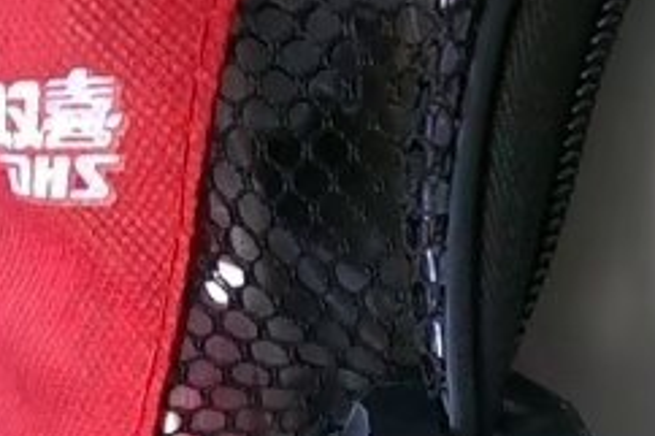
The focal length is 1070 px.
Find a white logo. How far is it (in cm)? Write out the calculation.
Position in the image: (50, 131)
Opposite edges: (29, 82), (29, 199)
Size in the image = 199 − 82 = 117 px
True size ≈ 1.5 cm
Depth = focal length × true size / size in the image = 1070 × 1.5 / 117 = 13.7 cm
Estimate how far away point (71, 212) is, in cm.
13.9
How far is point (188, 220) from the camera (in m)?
0.13
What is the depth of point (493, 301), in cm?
10.7
